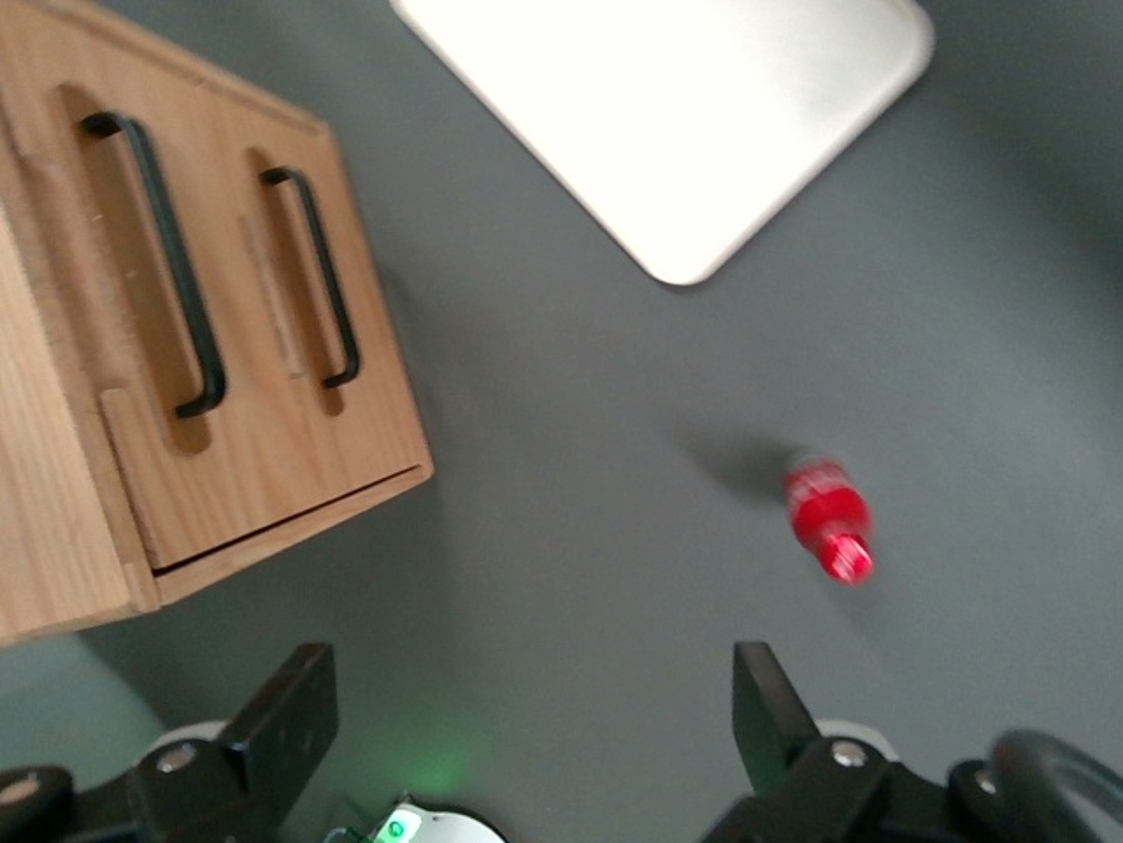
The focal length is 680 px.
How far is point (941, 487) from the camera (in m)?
0.543
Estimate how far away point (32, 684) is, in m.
0.832
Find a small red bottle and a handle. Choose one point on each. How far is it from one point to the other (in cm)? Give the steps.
Small red bottle: pixel (832, 522), depth ≈ 42.6 cm
Handle: pixel (102, 123), depth ≈ 36.1 cm
Gap in the image plane ≈ 47.5 cm
Depth gap = 42.6 − 36.1 = 6.5 cm
Total distance = √(gap in the image plane² + depth gap²) = √(47.5² + 6.5²) = 47.9 cm
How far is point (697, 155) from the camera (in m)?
0.549
